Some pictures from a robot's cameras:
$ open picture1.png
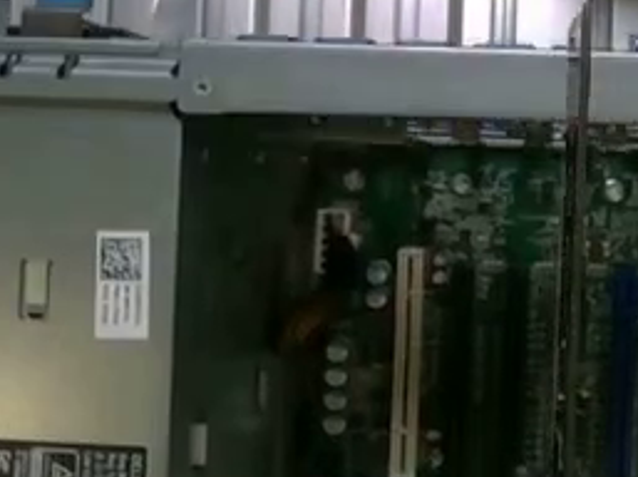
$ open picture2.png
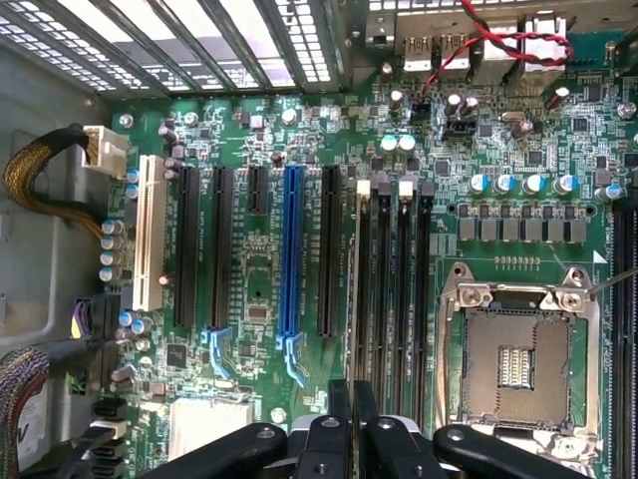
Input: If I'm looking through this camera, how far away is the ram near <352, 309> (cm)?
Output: 20.4 cm
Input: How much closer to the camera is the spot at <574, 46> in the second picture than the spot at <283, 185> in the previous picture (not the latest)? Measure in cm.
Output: 16.4 cm
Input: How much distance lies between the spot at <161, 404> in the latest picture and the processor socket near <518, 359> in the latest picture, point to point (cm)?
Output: 19.8 cm
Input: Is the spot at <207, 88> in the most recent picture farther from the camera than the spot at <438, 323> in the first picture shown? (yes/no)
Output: No
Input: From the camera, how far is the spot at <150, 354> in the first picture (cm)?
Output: 24.7 cm
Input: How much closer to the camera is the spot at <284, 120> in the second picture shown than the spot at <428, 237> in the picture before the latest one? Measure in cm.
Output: 16.0 cm
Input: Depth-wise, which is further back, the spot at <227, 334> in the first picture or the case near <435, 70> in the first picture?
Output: The spot at <227, 334> in the first picture
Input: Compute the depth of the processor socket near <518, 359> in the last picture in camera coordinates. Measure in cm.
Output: 19.6 cm
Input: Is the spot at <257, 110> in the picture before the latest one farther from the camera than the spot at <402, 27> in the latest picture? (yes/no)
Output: Yes
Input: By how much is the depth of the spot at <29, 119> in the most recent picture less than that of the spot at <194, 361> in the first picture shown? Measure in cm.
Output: 7.5 cm
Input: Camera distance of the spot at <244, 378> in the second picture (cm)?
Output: 21.9 cm
